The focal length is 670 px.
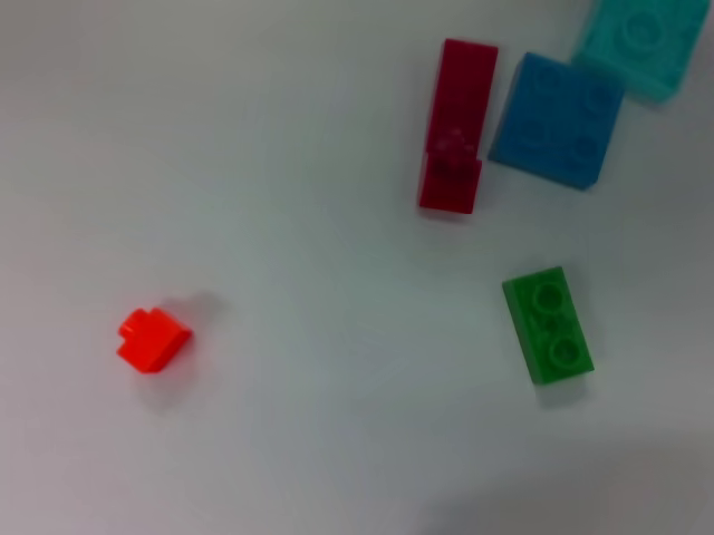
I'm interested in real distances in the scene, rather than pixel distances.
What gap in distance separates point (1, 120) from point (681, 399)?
0.217 m

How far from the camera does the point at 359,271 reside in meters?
0.202

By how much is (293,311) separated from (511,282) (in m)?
0.064

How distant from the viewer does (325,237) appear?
7.95 inches

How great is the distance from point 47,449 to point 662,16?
21.9 cm

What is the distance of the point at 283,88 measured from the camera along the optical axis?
0.676 ft

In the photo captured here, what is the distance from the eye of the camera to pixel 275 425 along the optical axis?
0.638 ft

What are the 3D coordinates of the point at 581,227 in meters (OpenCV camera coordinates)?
(0.067, -0.013, 0.209)

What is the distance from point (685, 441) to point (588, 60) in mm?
118

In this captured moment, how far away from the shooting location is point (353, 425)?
19.7 cm

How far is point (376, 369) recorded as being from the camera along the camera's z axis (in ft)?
0.653

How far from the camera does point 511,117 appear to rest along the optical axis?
20.2cm

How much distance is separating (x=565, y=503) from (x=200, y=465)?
10.6 cm

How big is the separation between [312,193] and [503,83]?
2.73 inches

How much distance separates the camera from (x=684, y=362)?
207 millimetres

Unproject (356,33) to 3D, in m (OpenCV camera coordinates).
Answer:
(-0.002, -0.073, 0.210)

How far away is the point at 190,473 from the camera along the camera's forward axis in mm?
191

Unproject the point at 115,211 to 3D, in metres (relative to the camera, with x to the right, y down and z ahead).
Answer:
(-0.072, -0.018, 0.198)
